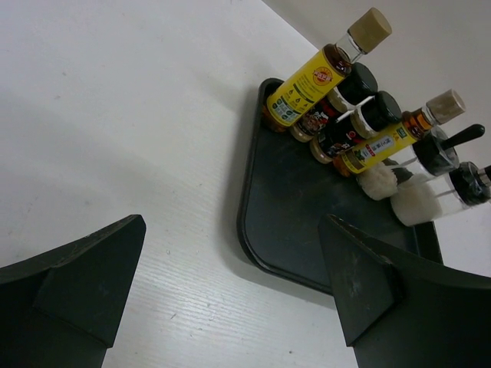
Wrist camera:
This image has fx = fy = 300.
For alignment with the round black bottle cap at 360,84, the direction of travel is right.
Along the gripper's pointing direction, the tray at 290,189 lies ahead of the fingertips by 12.9 cm.
Along the tool axis, the round black bottle cap at 360,84 sits beyond the tool tip by 19.1 cm.
The lateral move that lines the hand up with the tray is 6.1 cm to the right.
